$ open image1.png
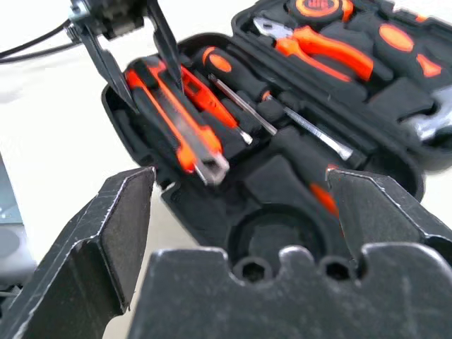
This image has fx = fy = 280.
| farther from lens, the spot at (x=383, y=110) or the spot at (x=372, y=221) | The spot at (x=383, y=110). |
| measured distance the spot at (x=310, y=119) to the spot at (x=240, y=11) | 15 centimetres. |
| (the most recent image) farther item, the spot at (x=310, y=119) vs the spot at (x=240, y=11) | The spot at (x=240, y=11). |
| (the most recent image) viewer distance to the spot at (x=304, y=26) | 29 centimetres. |
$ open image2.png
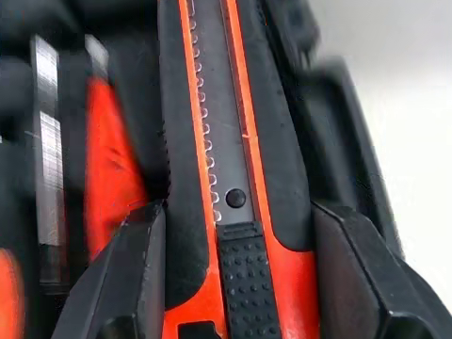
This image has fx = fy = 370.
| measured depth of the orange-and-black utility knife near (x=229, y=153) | 10 centimetres. |
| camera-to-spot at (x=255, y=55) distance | 12 centimetres. |
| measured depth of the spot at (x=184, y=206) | 10 centimetres. |
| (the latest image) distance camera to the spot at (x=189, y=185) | 10 centimetres. |
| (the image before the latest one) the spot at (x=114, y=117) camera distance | 24 centimetres. |
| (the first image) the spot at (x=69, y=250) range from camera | 6 centimetres. |
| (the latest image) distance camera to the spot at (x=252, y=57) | 12 centimetres. |
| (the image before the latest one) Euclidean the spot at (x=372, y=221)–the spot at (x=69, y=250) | 7 centimetres. |
